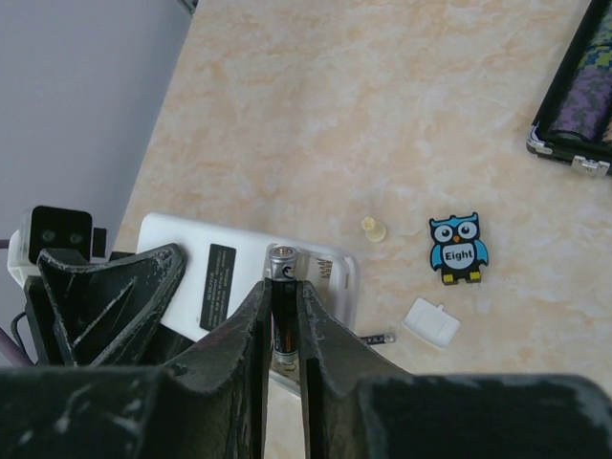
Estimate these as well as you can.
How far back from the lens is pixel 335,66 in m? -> 0.576 metres or so.
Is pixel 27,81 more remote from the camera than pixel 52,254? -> yes
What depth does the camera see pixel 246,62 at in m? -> I'd say 0.651 metres.
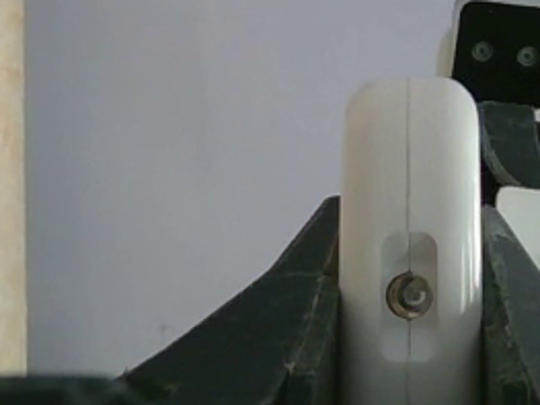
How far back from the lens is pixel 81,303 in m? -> 0.896 metres or so.
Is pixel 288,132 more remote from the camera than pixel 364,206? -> yes
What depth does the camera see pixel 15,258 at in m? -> I'd say 0.832 metres.
